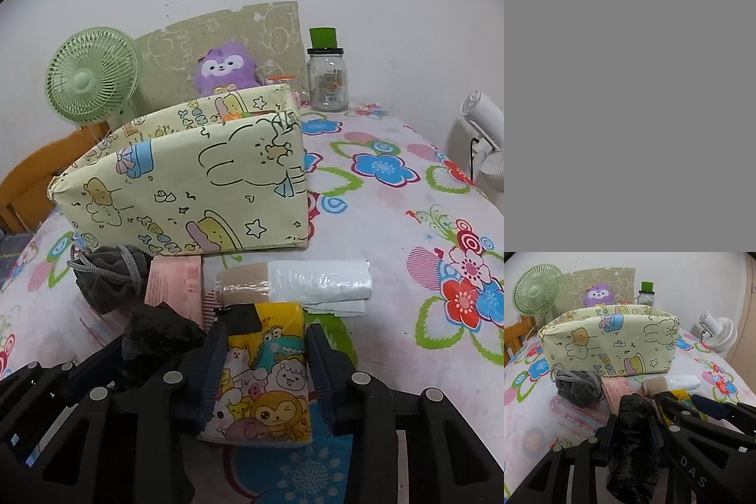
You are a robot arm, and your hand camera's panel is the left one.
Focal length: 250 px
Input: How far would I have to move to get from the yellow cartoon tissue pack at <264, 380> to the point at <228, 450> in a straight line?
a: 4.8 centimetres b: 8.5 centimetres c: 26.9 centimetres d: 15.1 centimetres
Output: a
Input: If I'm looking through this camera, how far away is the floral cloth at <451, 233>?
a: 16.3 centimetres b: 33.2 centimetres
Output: a
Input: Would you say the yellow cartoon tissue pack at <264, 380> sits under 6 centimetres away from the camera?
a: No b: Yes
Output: a
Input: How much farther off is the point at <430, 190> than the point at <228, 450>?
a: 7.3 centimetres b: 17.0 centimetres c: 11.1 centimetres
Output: c
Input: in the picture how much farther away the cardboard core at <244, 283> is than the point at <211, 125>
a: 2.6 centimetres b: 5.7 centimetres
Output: a
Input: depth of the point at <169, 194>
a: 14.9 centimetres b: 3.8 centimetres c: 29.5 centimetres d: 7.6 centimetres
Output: a
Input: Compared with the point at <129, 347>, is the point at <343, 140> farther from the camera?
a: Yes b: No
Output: a
